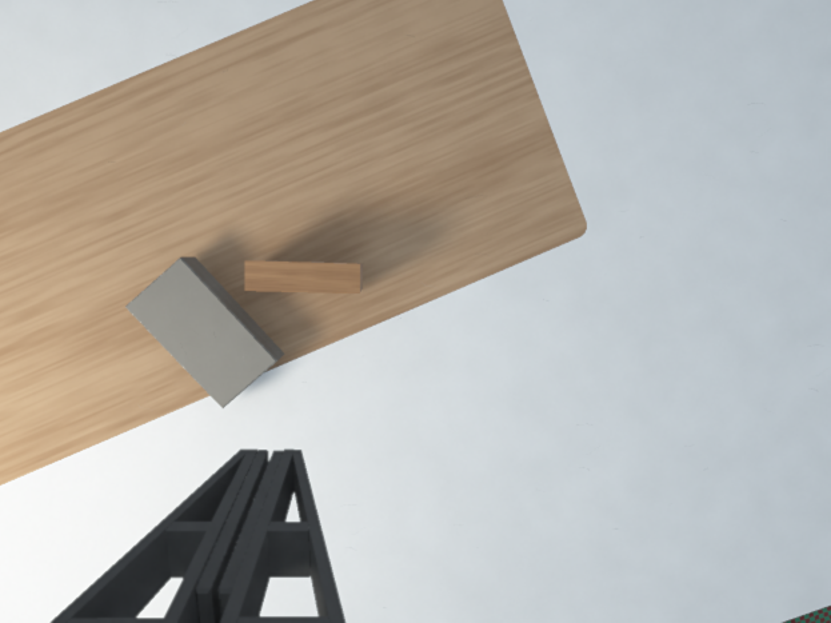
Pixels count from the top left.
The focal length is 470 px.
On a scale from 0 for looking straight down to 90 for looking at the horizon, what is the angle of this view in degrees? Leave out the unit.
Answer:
7
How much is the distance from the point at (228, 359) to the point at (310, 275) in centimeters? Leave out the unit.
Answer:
8.9
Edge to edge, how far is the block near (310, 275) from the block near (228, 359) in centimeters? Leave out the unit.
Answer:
2.2
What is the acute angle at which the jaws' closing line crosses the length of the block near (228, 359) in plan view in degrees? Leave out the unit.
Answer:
47
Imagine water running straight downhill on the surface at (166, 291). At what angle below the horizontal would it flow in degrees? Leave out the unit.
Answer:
0
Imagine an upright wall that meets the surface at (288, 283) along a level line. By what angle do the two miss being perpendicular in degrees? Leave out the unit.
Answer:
0
